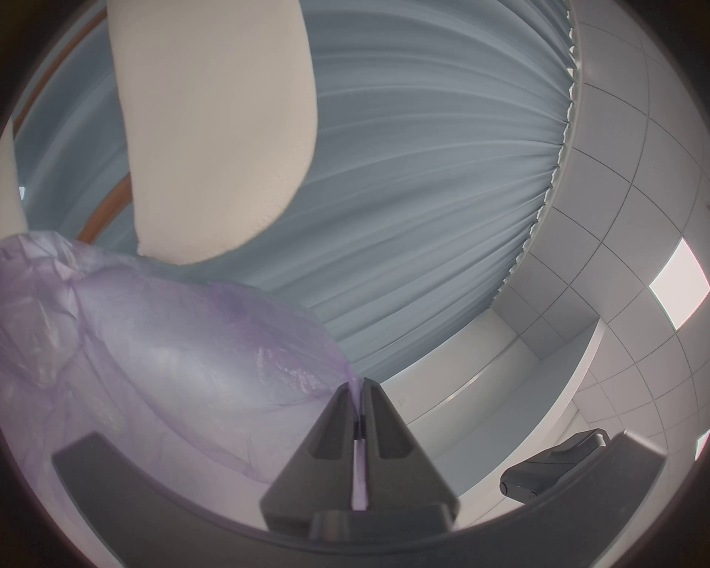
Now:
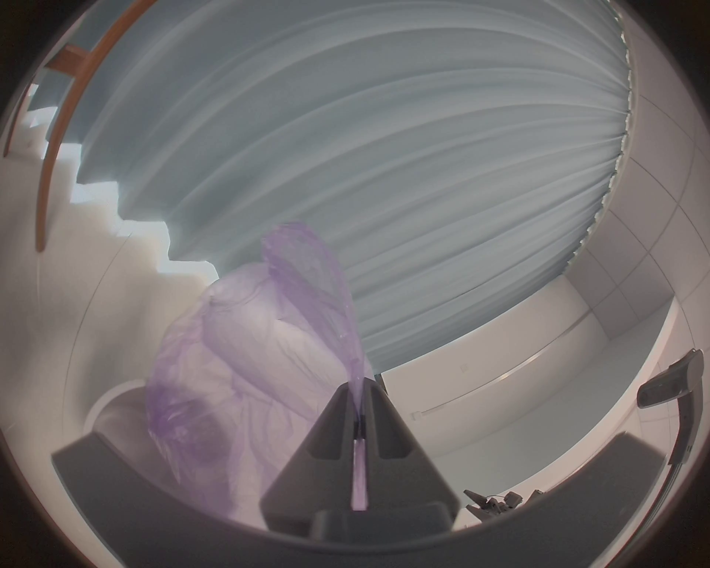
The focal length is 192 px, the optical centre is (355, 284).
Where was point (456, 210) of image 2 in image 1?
[365, 293]
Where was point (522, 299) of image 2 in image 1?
[451, 335]
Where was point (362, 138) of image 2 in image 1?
[274, 270]
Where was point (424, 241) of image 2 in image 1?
[338, 320]
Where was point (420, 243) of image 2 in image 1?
[335, 322]
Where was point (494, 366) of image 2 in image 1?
[430, 397]
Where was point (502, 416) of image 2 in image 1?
[443, 440]
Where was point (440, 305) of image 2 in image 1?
[366, 356]
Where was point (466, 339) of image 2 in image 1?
[402, 375]
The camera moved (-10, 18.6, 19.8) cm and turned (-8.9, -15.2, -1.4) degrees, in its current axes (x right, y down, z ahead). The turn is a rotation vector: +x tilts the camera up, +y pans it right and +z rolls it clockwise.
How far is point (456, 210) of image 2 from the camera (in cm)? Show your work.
Match in image 1: (365, 293)
Lens distortion: too large to triangulate
Depth ≈ 63.4 cm
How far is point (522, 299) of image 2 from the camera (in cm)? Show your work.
Match in image 1: (451, 335)
Lens distortion: too large to triangulate
Depth ≈ 167.7 cm
